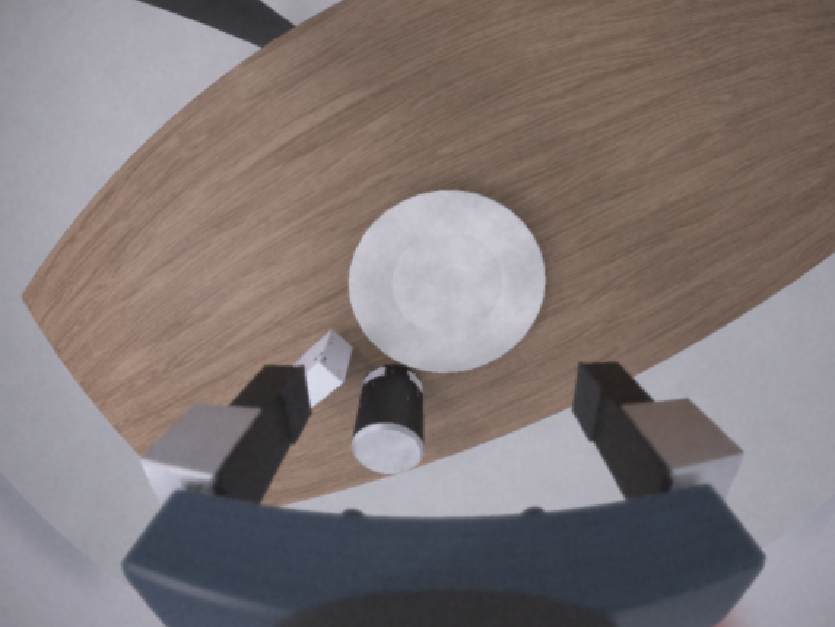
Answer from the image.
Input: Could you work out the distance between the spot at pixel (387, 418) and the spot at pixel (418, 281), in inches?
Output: 5.6 in
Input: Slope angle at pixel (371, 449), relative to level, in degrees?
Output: 0°
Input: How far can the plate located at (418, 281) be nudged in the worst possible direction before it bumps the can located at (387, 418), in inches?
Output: 0.4 in
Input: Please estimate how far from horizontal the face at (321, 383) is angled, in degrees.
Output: 0°
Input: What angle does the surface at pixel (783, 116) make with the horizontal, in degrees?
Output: 0°
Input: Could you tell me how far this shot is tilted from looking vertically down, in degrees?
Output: 27°
